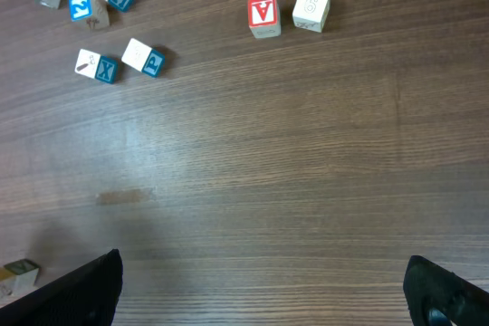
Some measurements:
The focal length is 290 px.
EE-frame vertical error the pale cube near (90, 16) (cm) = up 8.5
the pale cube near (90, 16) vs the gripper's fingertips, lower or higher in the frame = higher
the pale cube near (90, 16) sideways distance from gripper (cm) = left 21.3
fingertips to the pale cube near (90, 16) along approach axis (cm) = 32.1
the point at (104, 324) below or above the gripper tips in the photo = below
